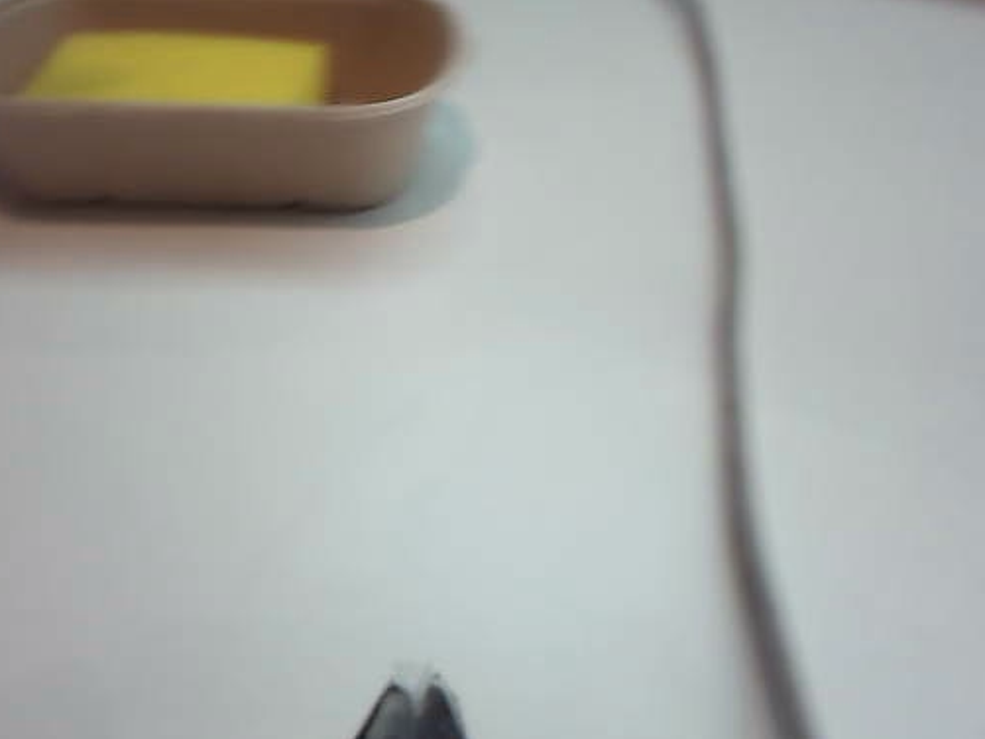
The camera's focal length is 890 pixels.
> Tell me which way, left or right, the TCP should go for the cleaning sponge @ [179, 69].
left
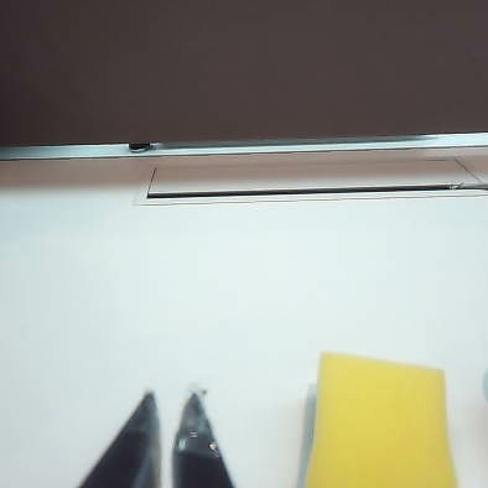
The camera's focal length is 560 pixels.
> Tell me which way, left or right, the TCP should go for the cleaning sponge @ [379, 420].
right
